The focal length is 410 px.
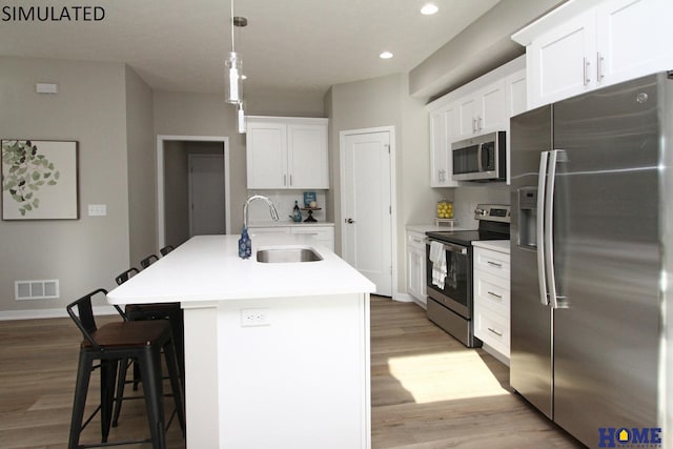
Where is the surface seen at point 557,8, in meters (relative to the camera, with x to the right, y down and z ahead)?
(1.21, -1.18, 2.24)

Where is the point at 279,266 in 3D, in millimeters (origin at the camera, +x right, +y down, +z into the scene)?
(-291, 213, 2080)

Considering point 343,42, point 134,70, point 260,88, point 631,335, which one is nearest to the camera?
point 631,335

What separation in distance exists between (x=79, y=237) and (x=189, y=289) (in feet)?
11.9

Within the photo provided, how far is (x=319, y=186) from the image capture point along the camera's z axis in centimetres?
573

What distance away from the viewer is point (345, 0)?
310cm

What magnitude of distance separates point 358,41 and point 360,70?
907 mm

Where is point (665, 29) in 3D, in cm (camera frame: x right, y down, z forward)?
(139, -82, 174)

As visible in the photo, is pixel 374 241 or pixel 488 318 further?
pixel 374 241

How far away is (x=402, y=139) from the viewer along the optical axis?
15.9 ft

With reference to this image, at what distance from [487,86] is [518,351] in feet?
7.32

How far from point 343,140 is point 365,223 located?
1.13 m

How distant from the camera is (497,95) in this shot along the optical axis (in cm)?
338

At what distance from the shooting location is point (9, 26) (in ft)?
11.6

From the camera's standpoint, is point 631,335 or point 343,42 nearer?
point 631,335

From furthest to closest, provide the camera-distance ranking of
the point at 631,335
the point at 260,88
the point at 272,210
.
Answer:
the point at 260,88
the point at 272,210
the point at 631,335

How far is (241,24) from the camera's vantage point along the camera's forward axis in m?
3.50

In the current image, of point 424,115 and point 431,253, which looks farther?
point 424,115

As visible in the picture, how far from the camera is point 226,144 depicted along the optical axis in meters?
5.77

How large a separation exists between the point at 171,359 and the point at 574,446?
2.04 meters

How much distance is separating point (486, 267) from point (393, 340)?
1.06 metres

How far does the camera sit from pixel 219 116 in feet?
18.8

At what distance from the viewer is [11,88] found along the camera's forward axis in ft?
14.0
